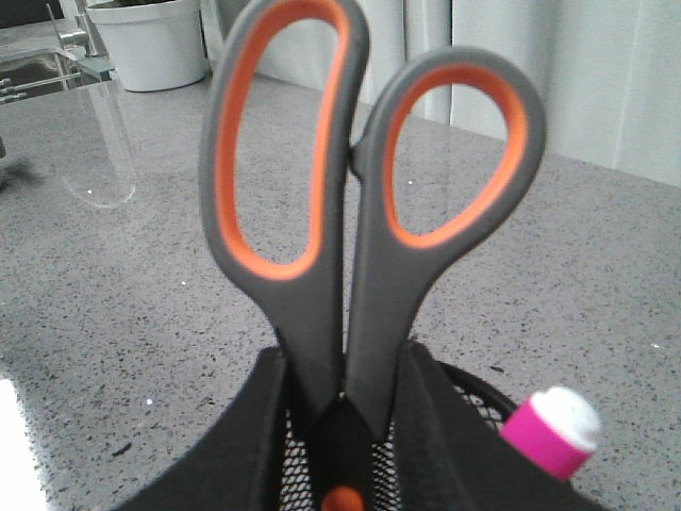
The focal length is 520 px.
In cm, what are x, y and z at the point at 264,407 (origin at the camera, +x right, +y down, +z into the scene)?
(-1.3, 2.7, 8.7)

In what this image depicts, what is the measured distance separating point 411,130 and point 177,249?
32.8 centimetres

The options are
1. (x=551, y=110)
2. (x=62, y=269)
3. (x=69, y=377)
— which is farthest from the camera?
(x=551, y=110)

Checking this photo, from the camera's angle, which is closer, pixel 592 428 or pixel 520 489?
pixel 520 489

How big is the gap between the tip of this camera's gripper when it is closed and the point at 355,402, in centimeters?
1.2

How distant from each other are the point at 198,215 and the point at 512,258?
26.6cm

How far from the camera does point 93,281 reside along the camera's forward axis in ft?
1.24

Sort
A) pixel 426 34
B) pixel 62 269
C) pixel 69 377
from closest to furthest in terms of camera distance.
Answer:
1. pixel 69 377
2. pixel 62 269
3. pixel 426 34

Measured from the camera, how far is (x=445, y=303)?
327 millimetres

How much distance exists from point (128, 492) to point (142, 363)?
8.3cm

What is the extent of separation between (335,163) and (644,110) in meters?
0.44

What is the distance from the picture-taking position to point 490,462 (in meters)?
0.07

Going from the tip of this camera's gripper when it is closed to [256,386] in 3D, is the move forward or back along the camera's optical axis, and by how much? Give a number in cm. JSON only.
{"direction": "back", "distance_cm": 2.3}

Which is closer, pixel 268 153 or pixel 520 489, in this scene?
pixel 520 489

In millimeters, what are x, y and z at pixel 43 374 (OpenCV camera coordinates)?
(-171, 73, 298)

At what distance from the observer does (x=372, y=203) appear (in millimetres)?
102

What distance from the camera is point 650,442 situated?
0.23 metres

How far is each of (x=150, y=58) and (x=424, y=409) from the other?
0.87 m

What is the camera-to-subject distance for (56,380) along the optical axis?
0.960 feet

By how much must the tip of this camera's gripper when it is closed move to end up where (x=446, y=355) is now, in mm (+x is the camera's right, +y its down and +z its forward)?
(55, 29, 170)

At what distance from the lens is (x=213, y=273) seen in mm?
377

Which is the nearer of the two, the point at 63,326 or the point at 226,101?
the point at 226,101

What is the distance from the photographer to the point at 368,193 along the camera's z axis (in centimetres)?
10.2

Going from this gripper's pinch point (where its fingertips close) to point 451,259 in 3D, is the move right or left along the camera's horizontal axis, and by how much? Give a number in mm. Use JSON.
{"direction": "right", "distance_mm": 21}

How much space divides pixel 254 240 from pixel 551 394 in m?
0.33

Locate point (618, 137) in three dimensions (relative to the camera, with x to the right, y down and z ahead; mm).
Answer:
(247, -96, 473)

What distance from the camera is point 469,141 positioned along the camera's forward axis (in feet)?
1.88
